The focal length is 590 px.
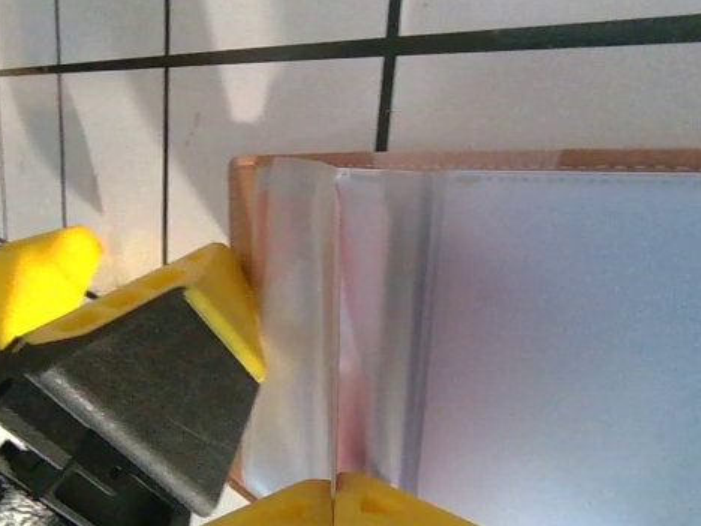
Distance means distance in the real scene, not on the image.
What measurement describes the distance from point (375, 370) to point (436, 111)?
0.060m

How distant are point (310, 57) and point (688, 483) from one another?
0.398 feet

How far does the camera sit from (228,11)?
0.173m

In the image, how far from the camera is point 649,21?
0.097m

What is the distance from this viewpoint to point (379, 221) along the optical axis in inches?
5.34

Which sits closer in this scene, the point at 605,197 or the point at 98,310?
the point at 605,197

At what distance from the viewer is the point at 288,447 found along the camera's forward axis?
0.543 ft

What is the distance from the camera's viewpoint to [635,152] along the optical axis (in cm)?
10.0

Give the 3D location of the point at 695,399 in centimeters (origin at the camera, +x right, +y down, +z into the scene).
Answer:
(5.4, 2.1, 9.4)

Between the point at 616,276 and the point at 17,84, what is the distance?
320 mm

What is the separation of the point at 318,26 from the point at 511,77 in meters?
0.056

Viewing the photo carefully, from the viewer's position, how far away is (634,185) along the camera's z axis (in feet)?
0.321

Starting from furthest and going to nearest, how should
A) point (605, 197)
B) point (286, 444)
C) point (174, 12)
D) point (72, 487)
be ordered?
point (174, 12), point (286, 444), point (72, 487), point (605, 197)

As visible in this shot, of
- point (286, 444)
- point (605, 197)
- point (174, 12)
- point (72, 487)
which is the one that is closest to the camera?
point (605, 197)

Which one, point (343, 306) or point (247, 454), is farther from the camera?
point (247, 454)

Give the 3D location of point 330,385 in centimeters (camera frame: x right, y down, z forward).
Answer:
(-0.5, 3.2, 15.1)

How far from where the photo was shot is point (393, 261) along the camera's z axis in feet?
0.440

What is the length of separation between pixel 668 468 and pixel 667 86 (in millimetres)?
61

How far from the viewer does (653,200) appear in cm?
9.6

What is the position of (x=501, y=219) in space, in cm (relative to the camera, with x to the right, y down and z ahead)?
(2.8, -0.8, 11.4)

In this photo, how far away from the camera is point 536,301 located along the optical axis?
0.362ft

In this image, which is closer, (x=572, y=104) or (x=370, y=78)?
(x=572, y=104)

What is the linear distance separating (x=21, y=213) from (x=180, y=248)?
0.178 m
